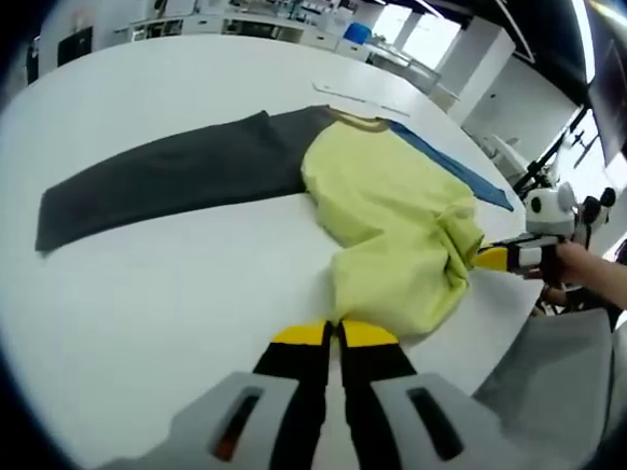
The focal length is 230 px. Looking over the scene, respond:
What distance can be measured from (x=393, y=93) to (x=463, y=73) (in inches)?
159.78

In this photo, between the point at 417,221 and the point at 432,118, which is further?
the point at 432,118

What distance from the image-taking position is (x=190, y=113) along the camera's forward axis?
25.5cm

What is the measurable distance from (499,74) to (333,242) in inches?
227.83

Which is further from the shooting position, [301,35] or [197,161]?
[301,35]

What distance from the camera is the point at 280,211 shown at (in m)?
0.211

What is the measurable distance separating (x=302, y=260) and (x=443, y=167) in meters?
0.377

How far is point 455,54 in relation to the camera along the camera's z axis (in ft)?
8.772

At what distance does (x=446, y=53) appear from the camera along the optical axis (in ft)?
10.699

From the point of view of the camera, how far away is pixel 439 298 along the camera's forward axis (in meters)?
0.194

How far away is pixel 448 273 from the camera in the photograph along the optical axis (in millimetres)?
221

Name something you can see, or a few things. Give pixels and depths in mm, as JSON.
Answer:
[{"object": "blue strip", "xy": [456, 169], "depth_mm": 421}, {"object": "long dark grey template", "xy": [182, 177], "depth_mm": 194}, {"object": "yellow garment", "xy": [391, 225], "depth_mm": 236}]

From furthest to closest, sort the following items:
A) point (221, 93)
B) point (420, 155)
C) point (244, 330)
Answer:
point (420, 155) > point (221, 93) > point (244, 330)

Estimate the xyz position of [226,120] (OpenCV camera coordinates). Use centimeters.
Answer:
(-12.2, -15.5, 26.8)

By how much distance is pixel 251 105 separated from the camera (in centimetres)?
30.7

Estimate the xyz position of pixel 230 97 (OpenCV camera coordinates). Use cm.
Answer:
(-14.3, -22.3, 30.7)

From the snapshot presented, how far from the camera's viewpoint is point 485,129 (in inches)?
138.24

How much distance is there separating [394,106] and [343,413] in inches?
26.67
